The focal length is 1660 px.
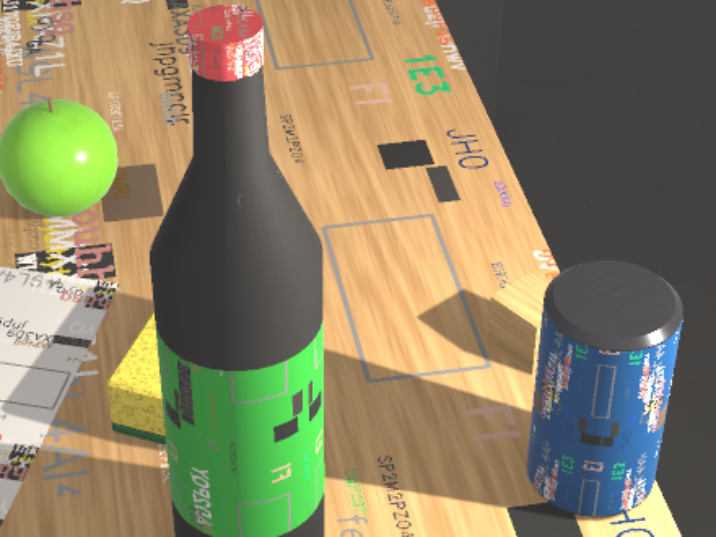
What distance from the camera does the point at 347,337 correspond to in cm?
96.0

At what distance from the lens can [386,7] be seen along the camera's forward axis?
1.252 metres

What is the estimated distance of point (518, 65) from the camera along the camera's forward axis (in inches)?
103.16

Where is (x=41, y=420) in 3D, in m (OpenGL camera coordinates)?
(-0.174, -0.084, -0.904)

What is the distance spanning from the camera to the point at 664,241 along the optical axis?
7.468 ft

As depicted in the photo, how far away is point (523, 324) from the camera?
36.34 inches

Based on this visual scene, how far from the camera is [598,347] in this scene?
0.779m

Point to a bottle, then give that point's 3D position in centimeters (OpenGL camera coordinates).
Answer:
(240, 332), at (-5.0, -2.7, -70.3)

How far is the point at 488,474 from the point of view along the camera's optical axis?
87.7cm

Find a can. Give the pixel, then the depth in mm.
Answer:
(602, 386), 793 mm

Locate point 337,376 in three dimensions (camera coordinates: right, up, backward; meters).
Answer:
(-0.012, -0.061, -0.935)

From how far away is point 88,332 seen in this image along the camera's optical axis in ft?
3.153
